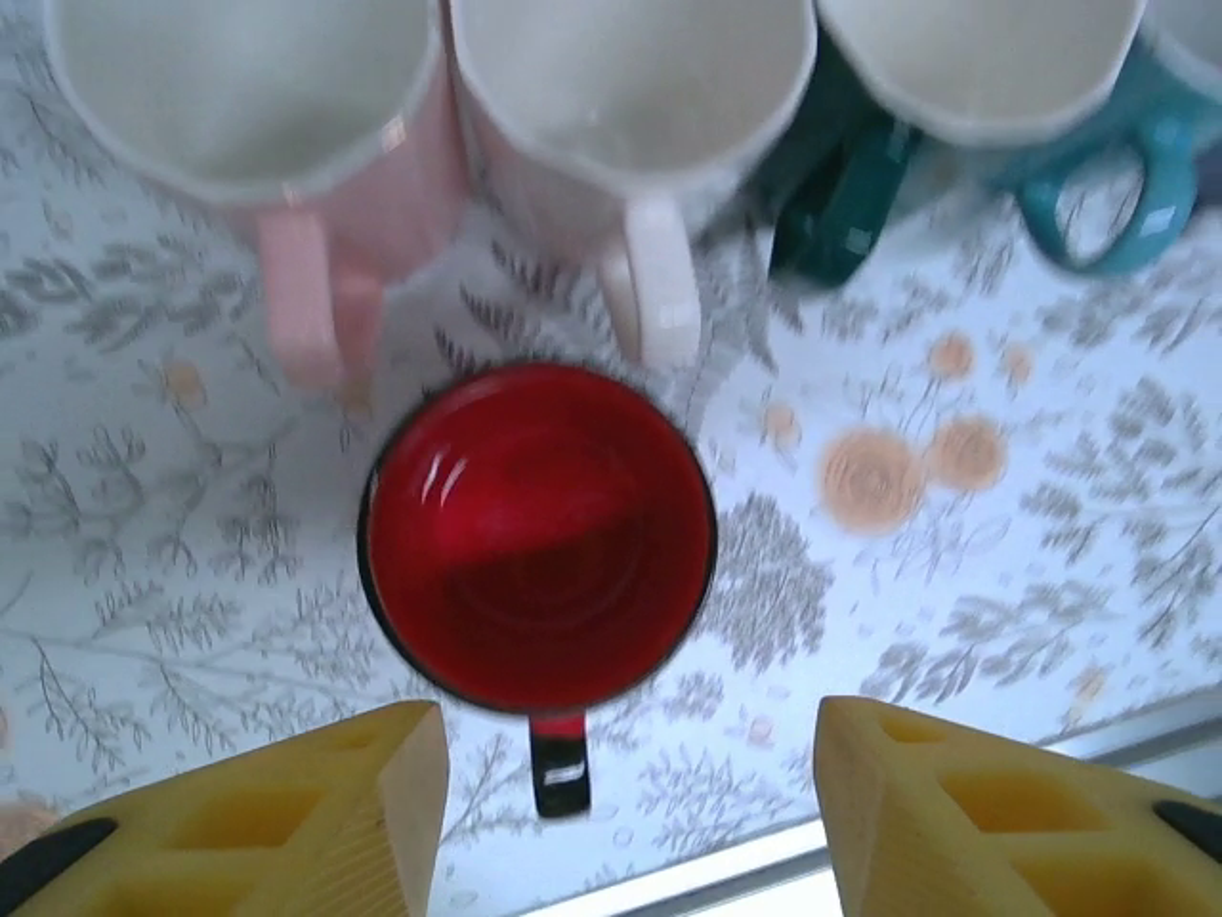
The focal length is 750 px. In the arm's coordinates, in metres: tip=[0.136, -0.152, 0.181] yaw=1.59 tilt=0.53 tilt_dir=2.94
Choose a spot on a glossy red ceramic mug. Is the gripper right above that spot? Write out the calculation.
Glossy red ceramic mug: at (539, 535)
Spot straight below the gripper: (567, 591)
Offset right in the image ≈ -0.010 m
Offset up in the image ≈ 0.019 m
Image right, in the arm's axes = (cos(yaw), sin(yaw)) = (cos(1.59), sin(1.59)) = (-0.019, 1.000)
Image up, in the arm's axes = (-sin(yaw), cos(yaw)) = (-1.000, -0.019)
Move = offset right · image right + offset up · image up = -0.010 · (-0.019, 1.000) + 0.019 · (-1.000, -0.019) = (-0.019, -0.010) m
New position = tip + move = (0.136, -0.152) + (-0.019, -0.010) = (0.117, -0.162) m
Distance to move = √((-0.019)² + (-0.010)²) = 0.021 m
Lined up (within 0.02 m)? 0.021 ≥ 0.02, so no
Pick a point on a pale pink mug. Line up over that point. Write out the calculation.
Pale pink mug: at (249, 115)
Spot straight below the gripper: (567, 591)
Offset right in the image ≈ -0.096 m
Offset up in the image ≈ 0.146 m
Image right, in the arm's axes = (cos(yaw), sin(yaw)) = (cos(1.59), sin(1.59)) = (-0.019, 1.000)
Image up, in the arm's axes = (-sin(yaw), cos(yaw)) = (-1.000, -0.019)
Move = offset right · image right + offset up · image up = -0.096 · (-0.019, 1.000) + 0.146 · (-1.000, -0.019) = (-0.144, -0.099) m
New position = tip + move = (0.136, -0.152) + (-0.144, -0.099) = (-0.008, -0.251) m
Distance to move = √((-0.144)² + (-0.099)²) = 0.175 m
Lined up already (within 0.02 m)? 0.175 ≥ 0.02, so no
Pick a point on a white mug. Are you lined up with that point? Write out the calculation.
White mug: at (631, 96)
Spot straight below the gripper: (567, 591)
Offset right in the image ≈ 0.022 m
Offset up in the image ≈ 0.171 m
Image right, in the arm's axes = (cos(yaw), sin(yaw)) = (cos(1.59), sin(1.59)) = (-0.019, 1.000)
Image up, in the arm's axes = (-sin(yaw), cos(yaw)) = (-1.000, -0.019)
Move = offset right · image right + offset up · image up = 0.022 · (-0.019, 1.000) + 0.171 · (-1.000, -0.019) = (-0.171, 0.019) m
New position = tip + move = (0.136, -0.152) + (-0.171, 0.019) = (-0.035, -0.133) m
Distance to move = √((-0.171)² + 0.019²) = 0.172 m
Lined up (within 0.02 m)? 0.172 ≥ 0.02, so no
